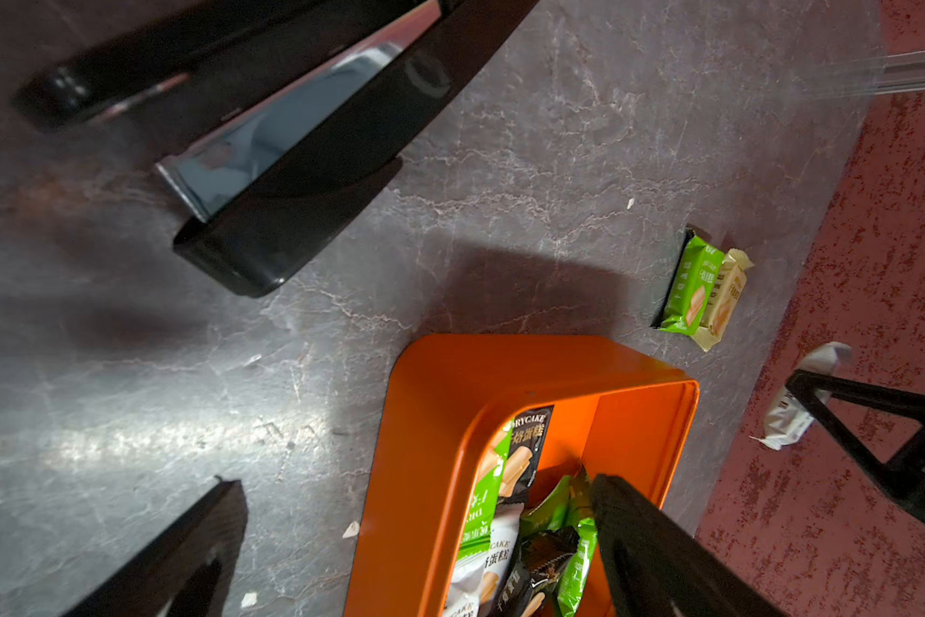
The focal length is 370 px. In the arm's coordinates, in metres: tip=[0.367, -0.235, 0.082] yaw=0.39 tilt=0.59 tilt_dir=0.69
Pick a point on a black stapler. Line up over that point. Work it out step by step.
Black stapler: pixel (269, 136)
Going straight down, the gripper lands at: (328, 375)
Offset right in the picture ≈ -0.019 m
Offset up in the picture ≈ 0.083 m
Picture right, in the arm's axes = (cos(yaw), sin(yaw)) = (cos(0.39), sin(0.39)) = (0.925, 0.380)
Picture up, in the arm's axes = (-sin(yaw), cos(yaw)) = (-0.380, 0.925)
Move = offset right * picture right + offset up * picture up = -0.019 * (0.925, 0.380) + 0.083 * (-0.380, 0.925) = (-0.049, 0.070) m
Goal = tip + move = (0.367, -0.235) + (-0.049, 0.070) = (0.318, -0.165) m
Distance to move = sqrt((-0.049)^2 + 0.070^2) = 0.085 m
Lined up before moving (within 0.02 m)? 0.085 >= 0.02, so no
